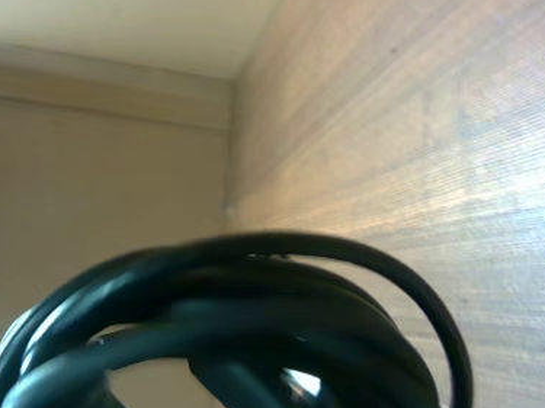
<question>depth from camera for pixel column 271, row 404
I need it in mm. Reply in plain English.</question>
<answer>Seen from the camera, pixel column 271, row 404 lies at a depth of 92 millimeters.</answer>
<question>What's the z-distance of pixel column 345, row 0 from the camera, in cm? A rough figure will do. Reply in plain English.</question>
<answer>The depth of pixel column 345, row 0 is 52 centimeters.</answer>
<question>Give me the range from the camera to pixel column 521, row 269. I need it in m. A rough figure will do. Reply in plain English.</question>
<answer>From the viewpoint of this photo, pixel column 521, row 269 is 0.27 meters away.</answer>
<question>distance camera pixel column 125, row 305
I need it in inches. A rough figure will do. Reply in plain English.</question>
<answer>From the viewpoint of this photo, pixel column 125, row 305 is 3 inches away.</answer>
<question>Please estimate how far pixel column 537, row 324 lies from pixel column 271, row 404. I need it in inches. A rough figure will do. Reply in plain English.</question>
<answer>The actual distance between pixel column 537, row 324 and pixel column 271, row 404 is close to 9 inches.</answer>
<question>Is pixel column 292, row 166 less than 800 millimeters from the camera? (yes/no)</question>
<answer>Yes</answer>
